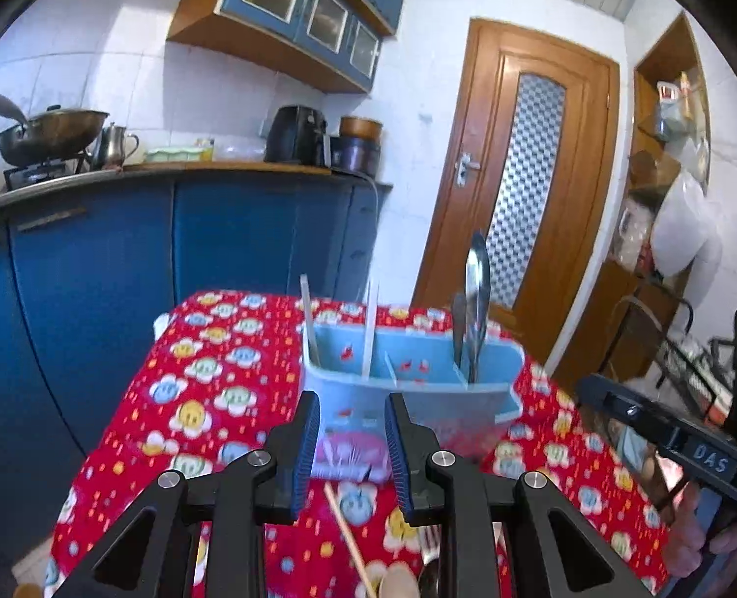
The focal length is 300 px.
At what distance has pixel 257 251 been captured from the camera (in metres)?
0.864

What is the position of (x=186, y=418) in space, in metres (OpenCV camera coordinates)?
(-0.167, 0.107, 0.226)

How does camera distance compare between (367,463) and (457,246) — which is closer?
(367,463)

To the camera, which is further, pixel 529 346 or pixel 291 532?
pixel 529 346

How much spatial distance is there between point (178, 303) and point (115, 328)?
184 millimetres

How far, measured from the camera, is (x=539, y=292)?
142.4 centimetres

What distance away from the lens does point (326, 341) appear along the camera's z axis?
8.75 inches

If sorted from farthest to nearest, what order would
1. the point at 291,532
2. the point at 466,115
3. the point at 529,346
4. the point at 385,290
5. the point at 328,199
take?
1. the point at 385,290
2. the point at 529,346
3. the point at 466,115
4. the point at 328,199
5. the point at 291,532

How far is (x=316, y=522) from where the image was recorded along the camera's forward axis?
0.172 m

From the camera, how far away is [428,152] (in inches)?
57.45

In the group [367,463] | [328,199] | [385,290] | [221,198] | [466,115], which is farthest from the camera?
[385,290]

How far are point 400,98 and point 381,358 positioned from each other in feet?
5.452

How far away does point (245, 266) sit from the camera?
0.838 m

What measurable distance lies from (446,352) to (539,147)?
4.916 ft

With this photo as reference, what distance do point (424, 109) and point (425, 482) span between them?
5.665 feet

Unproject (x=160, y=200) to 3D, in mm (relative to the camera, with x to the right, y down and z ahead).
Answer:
(-432, -218, 504)

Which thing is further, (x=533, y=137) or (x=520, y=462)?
(x=533, y=137)

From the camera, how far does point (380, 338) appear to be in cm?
23.1

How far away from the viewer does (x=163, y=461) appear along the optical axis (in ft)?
0.576

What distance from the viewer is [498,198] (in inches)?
54.45

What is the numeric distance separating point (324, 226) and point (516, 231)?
95.7 cm

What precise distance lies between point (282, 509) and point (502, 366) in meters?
0.253

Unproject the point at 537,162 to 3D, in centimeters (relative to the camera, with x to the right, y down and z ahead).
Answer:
(84.8, -70.1, 124.7)
